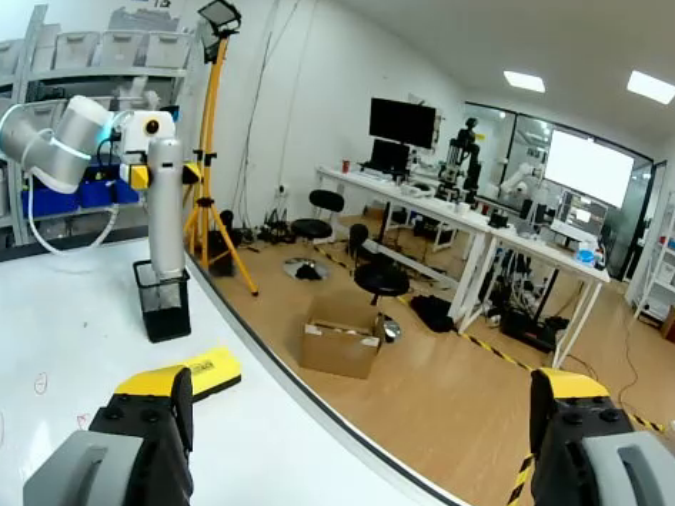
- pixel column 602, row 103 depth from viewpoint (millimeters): 2642
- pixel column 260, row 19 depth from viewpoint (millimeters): 2082
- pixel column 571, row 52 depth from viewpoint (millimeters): 1923
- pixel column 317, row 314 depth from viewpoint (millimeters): 1636
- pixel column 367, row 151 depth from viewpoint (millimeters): 3738
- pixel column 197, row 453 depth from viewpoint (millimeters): 239
